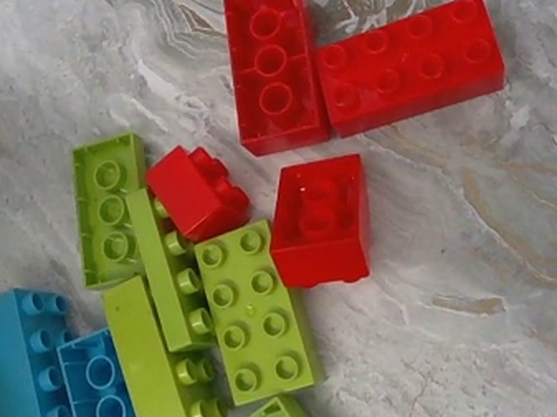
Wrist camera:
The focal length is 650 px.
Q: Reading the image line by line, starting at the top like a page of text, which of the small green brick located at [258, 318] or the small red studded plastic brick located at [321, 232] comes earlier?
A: the small red studded plastic brick
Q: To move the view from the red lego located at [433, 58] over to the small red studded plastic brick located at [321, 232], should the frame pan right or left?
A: left
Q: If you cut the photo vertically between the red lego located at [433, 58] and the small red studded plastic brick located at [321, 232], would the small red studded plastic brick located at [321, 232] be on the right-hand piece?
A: no
